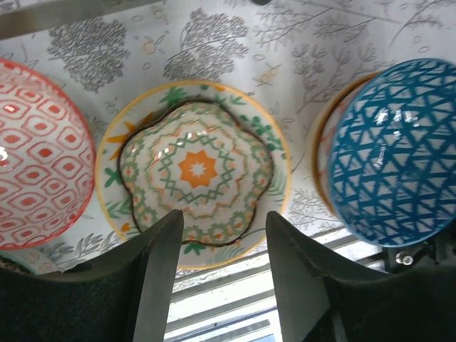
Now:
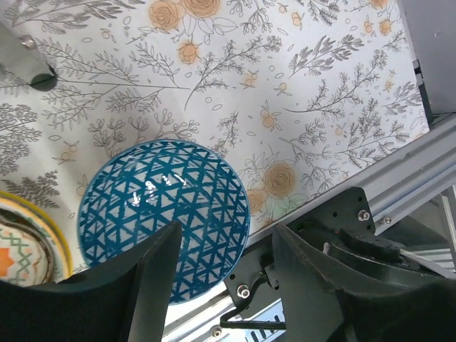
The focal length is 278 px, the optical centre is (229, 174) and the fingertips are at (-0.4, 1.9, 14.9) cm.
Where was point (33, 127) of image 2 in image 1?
[242, 42]
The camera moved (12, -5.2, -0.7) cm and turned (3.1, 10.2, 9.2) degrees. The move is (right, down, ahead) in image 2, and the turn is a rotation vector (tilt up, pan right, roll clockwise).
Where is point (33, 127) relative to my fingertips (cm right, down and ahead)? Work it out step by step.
In image 1: (242, 42)
Lens distortion: small
With the camera's turn undone = (242, 42) rotated by (-3.1, -10.2, -9.2) degrees = (173, 62)
Shift in x = 173 - 33 = 140 px
Pixels from centre = 173 - 229 = -56 px
Depth = (focal length · move right - pixels from centre · move ahead) / shift = (278 · 12 - (-56) · (-0.7)) / 140 = (3336 - 39.2) / 140 = 3296.8 / 140 = 23.5 cm
Right of the camera ≈ -16.8 cm
Down from the camera ≈ -4.1 cm
From the fingertips = (right, down, depth) - fingertips = (-16.8, -4.1, 23.5) - (-0.4, 1.9, 14.9) = (-16.4, -6.0, 8.6) cm
Between the fingers? no
